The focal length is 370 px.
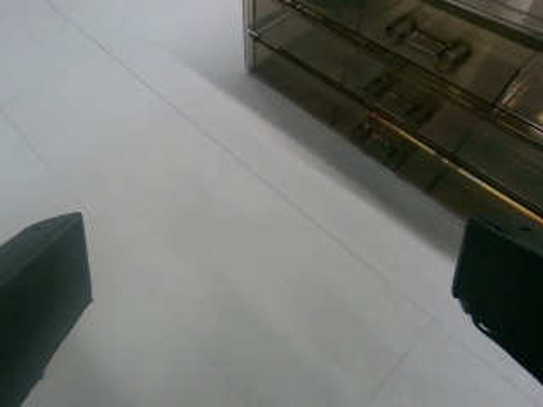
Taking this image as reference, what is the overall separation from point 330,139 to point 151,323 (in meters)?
0.155

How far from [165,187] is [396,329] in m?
0.150

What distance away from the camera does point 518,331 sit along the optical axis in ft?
0.257

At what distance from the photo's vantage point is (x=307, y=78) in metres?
0.232

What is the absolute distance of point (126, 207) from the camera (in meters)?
0.216

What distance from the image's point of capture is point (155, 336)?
180 mm

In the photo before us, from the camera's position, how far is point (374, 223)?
215mm

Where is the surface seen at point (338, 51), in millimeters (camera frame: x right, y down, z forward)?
(36, -82, 202)

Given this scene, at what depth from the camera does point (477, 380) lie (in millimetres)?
176

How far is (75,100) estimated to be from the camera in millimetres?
258

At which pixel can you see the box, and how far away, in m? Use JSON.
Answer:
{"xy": [428, 94], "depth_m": 0.181}

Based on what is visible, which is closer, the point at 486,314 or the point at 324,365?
the point at 486,314

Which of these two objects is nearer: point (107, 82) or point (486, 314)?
point (486, 314)

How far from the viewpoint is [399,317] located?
0.189m

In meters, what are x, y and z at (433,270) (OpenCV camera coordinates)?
(0.084, 0.035, 0.202)

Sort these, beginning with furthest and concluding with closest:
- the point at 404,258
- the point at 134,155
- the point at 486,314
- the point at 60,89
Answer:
1. the point at 60,89
2. the point at 134,155
3. the point at 404,258
4. the point at 486,314

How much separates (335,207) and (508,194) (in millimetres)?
83

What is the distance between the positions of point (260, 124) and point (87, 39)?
0.173m
